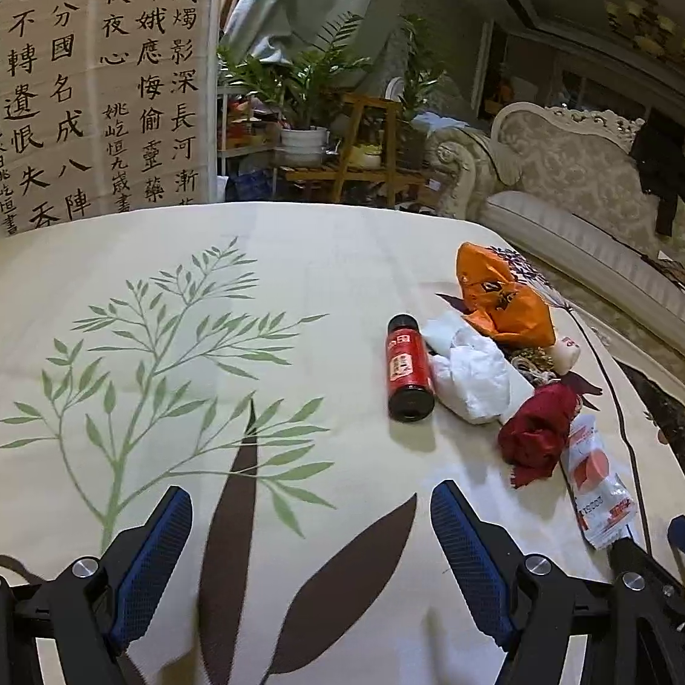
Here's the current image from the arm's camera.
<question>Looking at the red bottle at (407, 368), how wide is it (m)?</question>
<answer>about 0.022 meters</answer>
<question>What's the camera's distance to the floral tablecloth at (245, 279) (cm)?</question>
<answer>about 26.9 centimeters</answer>
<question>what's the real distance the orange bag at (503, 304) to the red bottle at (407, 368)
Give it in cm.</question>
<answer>about 9.8 centimeters</answer>
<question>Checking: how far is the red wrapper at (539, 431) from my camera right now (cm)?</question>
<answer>about 15.4 centimeters</answer>
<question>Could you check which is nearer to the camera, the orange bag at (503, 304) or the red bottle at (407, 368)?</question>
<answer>the red bottle</answer>
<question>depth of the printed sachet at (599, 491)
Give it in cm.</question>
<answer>about 13.8 centimeters</answer>
